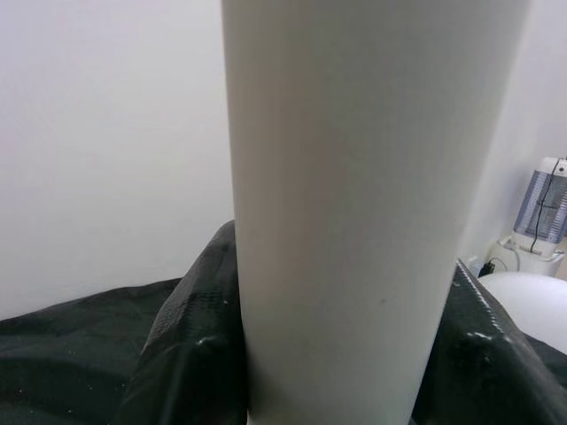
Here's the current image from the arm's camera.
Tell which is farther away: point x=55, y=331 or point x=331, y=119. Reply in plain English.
Comparing how far point x=55, y=331 and point x=331, y=119 are from the camera, the farther is point x=55, y=331.
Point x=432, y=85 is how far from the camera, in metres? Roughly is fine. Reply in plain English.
The z-distance from the camera to point x=432, y=85 is 0.05 m.
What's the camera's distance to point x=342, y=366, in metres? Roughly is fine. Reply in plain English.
Point x=342, y=366 is at a depth of 0.06 m.
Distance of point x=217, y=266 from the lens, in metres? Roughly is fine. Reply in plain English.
Seen from the camera, point x=217, y=266 lies at a depth of 0.07 m.
